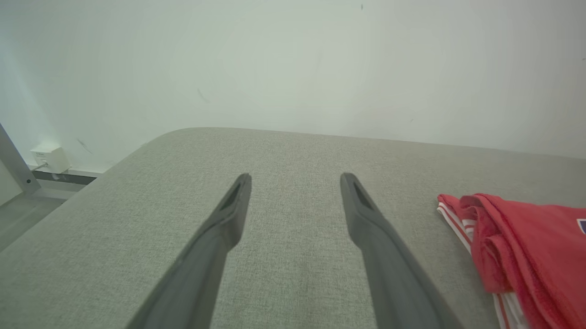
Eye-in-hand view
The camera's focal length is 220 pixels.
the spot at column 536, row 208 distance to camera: 20.8 centimetres.
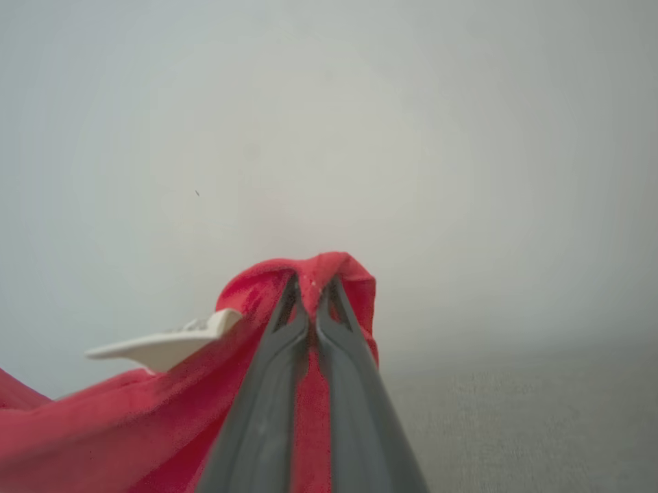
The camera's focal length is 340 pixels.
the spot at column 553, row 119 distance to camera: 36.4 centimetres.
